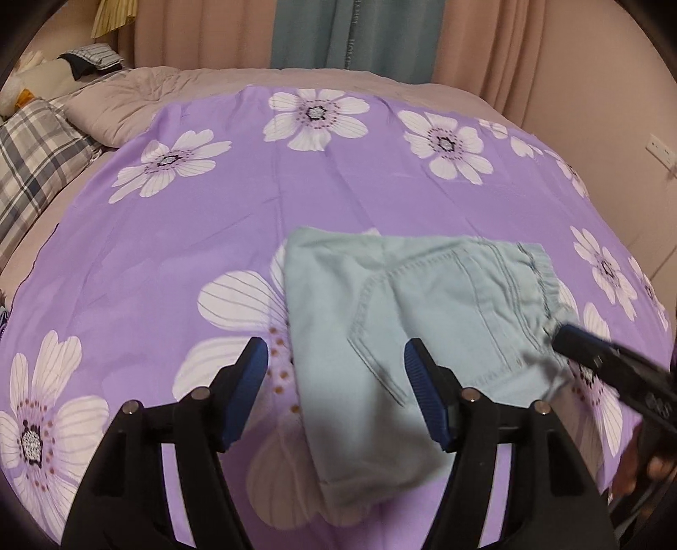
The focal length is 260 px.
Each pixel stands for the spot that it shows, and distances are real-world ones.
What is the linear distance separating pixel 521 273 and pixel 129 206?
0.489 metres

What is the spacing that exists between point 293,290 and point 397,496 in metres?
0.168

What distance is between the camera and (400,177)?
1.259 feet

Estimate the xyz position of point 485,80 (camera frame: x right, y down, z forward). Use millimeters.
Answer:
(837, -1129, 986)

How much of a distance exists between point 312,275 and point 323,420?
11.5 cm

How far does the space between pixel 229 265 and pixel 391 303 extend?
152 millimetres

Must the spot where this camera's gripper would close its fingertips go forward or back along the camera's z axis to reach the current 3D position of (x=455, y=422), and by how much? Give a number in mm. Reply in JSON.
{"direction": "back", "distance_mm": 67}

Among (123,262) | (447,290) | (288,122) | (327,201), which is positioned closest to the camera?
(447,290)

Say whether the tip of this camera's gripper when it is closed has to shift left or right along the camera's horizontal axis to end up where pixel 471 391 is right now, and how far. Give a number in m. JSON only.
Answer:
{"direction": "right", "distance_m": 0.044}

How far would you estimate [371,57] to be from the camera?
0.920 meters

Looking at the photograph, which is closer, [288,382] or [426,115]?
[288,382]

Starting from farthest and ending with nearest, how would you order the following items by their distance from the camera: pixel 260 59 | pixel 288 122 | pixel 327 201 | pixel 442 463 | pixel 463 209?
1. pixel 260 59
2. pixel 288 122
3. pixel 463 209
4. pixel 327 201
5. pixel 442 463

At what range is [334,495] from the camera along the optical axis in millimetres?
111

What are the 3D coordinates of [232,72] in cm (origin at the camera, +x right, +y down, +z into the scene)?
(-46.3, -88.5, 79.2)

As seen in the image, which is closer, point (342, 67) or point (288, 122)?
point (288, 122)

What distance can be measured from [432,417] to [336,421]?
0.292 feet

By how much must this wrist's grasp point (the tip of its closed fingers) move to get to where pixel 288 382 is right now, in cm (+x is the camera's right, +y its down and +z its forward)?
(-3.4, 3.7, 3.3)

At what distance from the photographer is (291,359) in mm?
175

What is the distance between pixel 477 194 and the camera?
0.396m

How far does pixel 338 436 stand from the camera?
13.6cm

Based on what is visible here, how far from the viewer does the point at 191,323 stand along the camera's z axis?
185mm

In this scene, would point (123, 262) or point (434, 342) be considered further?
point (123, 262)

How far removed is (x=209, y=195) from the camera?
309 mm

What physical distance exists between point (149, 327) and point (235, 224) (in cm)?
14.8

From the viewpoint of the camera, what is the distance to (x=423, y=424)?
0.140m

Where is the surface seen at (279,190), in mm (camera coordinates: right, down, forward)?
(-80, -116, 327)

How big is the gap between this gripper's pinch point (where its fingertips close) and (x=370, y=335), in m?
0.053
